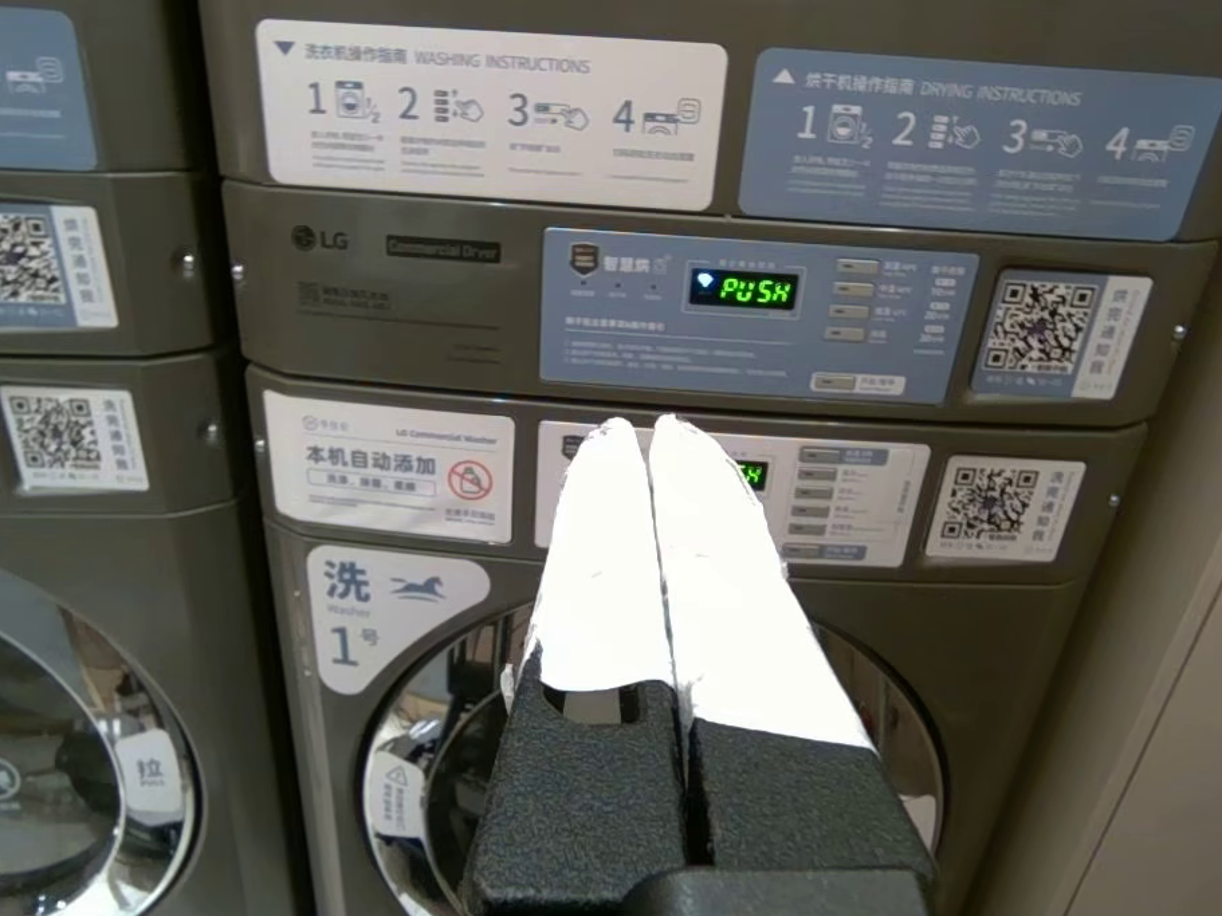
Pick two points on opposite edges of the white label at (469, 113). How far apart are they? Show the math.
True size ≈ 28.1 cm
Edge pixels: (263, 102), (718, 128)
Size in the image = √((718 − 263)² + (128 − 102)²) = 456 px
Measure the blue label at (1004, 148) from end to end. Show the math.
True size ≈ 28.4 cm
Edge pixels: (748, 131), (1202, 162)
Size in the image = √((1202 − 748)² + (162 − 131)²) = 455 px
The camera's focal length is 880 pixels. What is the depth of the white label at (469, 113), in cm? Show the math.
Depth = focal length × true size ÷ size in the image = 880 × 28.1 ÷ 456 = 54.2 cm
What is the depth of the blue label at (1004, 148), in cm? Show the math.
Depth = focal length × true size ÷ size in the image = 880 × 28.4 ÷ 455 = 54.9 cm
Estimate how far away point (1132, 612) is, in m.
0.736
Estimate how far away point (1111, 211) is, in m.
0.547
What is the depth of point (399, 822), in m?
0.819
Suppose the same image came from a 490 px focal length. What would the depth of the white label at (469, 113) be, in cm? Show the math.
Depth = focal length × true size ÷ size in the image = 490 × 28.1 ÷ 456 = 30.2 cm
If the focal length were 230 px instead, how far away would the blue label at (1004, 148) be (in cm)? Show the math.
Depth = focal length × true size ÷ size in the image = 230 × 28.4 ÷ 455 = 14.4 cm
